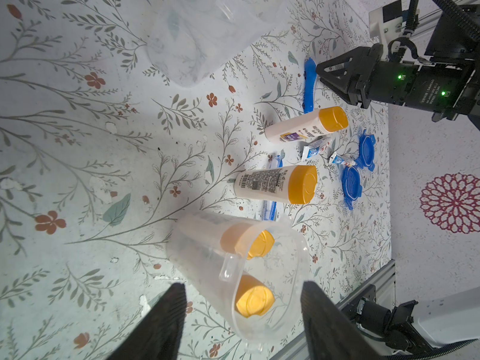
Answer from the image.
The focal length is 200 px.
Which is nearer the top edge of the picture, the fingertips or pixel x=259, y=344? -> The fingertips are nearer the top of the picture than pixel x=259, y=344.
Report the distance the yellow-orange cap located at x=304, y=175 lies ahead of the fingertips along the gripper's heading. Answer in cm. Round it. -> Approximately 12 cm.
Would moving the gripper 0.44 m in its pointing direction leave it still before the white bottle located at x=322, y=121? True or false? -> false
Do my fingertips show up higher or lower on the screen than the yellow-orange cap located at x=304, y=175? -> The fingertips are lower in the photo.
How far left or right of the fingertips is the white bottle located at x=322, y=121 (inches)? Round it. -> 4 in right, more or less.
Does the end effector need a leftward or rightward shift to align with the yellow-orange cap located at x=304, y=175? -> I'd say right.
